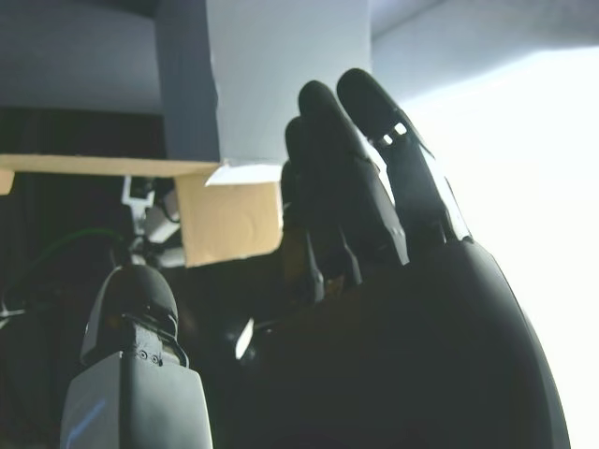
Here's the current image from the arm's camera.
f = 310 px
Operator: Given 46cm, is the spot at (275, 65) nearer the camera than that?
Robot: Yep.
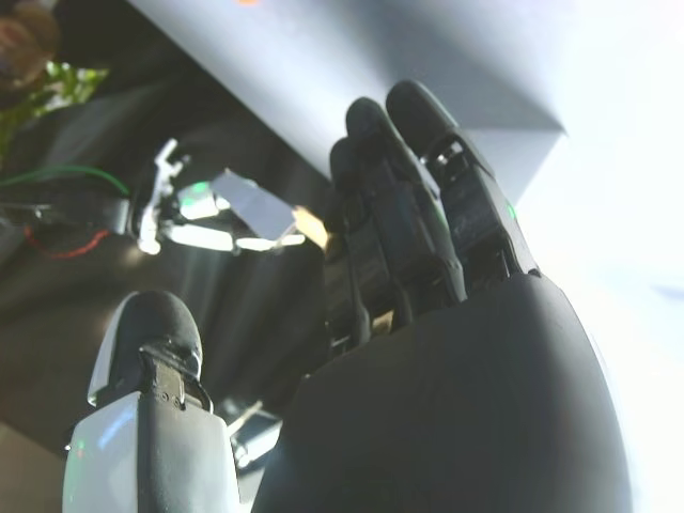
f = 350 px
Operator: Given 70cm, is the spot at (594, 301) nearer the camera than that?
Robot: Yep.
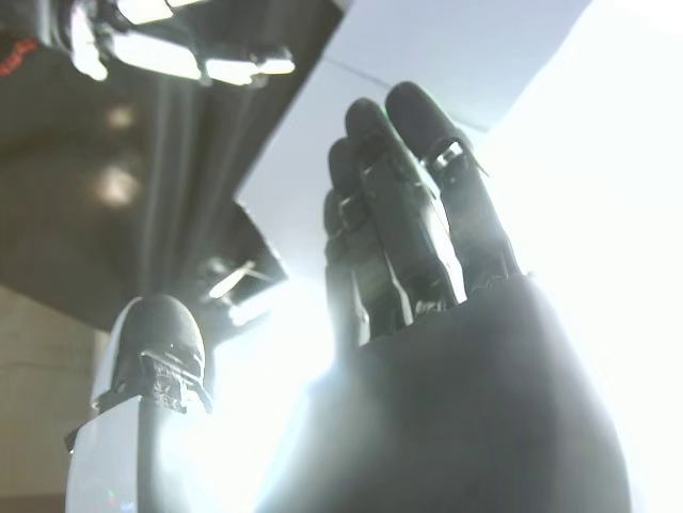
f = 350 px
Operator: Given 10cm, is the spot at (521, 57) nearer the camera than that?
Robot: Nope.
